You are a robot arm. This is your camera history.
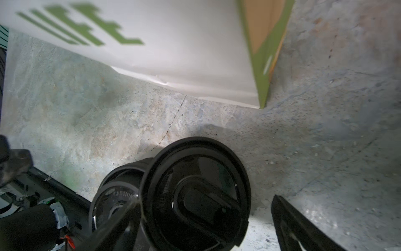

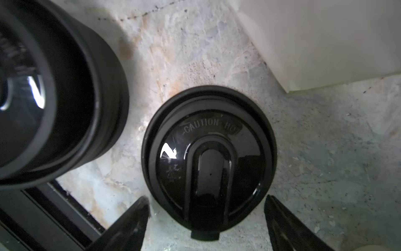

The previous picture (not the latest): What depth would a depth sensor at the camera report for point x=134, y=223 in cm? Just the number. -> 8.2
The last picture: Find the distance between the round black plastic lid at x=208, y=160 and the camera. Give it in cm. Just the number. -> 8.4
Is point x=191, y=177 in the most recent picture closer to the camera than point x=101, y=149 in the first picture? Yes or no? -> Yes.
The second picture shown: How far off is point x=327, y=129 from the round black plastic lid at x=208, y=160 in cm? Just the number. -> 9.0
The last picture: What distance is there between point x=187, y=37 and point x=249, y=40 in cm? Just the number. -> 4.1
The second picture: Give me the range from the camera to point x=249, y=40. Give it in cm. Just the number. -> 9.4
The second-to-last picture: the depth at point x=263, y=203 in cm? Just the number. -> 12.3
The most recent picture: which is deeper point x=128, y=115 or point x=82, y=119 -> point x=128, y=115
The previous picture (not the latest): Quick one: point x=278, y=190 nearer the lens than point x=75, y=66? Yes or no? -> Yes.
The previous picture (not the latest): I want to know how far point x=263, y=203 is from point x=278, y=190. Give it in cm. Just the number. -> 1.7
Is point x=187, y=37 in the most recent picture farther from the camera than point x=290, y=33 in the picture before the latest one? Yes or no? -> No.
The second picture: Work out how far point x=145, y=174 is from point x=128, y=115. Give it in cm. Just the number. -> 4.0
